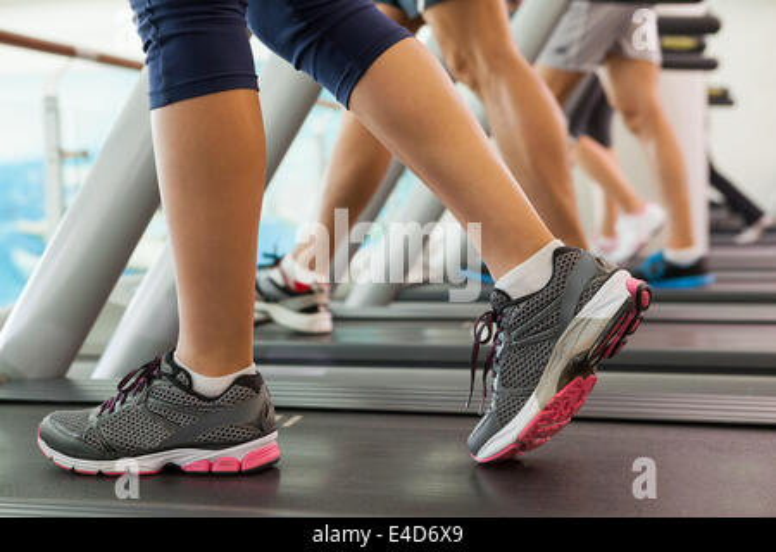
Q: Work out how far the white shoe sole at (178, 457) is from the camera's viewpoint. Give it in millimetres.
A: 1430 mm
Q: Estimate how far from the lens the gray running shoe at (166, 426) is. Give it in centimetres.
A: 142.4 cm
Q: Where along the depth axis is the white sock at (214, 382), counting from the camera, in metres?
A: 1.412 m
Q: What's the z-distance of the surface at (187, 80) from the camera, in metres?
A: 1.331 m
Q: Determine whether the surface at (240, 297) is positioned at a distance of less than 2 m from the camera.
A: Yep
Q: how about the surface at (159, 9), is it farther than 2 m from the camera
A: Nope
